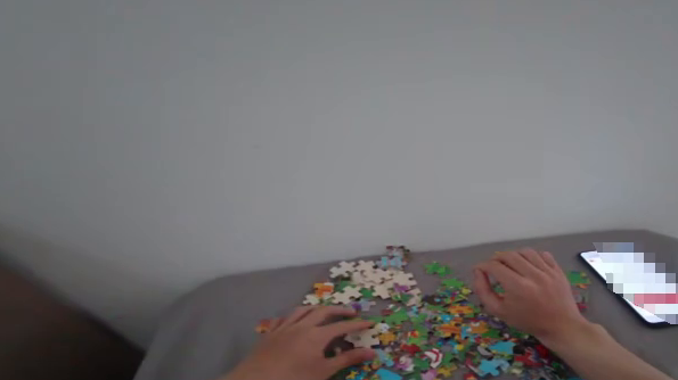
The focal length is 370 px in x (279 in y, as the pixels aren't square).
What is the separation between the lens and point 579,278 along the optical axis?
0.388 meters

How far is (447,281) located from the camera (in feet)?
1.409

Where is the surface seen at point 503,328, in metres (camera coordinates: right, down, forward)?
(0.172, 0.191, 0.332)

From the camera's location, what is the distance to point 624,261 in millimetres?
396

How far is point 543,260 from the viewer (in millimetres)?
323

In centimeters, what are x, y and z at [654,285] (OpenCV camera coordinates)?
(39.5, 15.0, 37.6)

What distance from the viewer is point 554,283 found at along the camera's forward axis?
30.1 centimetres

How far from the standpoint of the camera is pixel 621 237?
0.435 meters

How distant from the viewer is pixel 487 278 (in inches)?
13.11

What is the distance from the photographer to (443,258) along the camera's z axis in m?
0.479

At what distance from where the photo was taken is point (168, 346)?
0.400 meters

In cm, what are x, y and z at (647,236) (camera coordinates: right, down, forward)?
(40.9, 7.3, 42.1)
